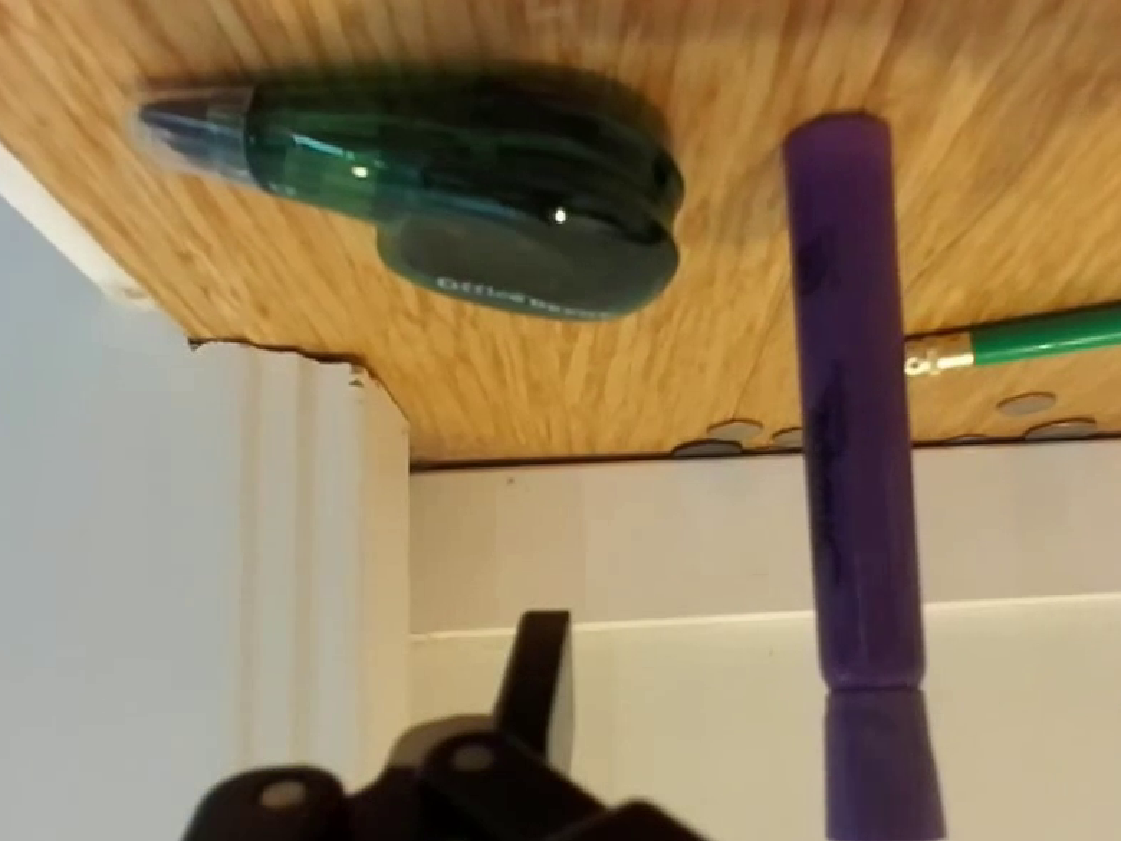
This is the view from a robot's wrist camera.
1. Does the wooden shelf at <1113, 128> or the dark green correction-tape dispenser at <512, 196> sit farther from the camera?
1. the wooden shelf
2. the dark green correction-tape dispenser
1
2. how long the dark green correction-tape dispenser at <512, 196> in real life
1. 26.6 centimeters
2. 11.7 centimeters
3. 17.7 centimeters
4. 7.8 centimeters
4
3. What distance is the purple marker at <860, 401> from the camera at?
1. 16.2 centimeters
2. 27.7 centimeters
1
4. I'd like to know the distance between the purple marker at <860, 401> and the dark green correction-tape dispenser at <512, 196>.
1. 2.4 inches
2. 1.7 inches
1
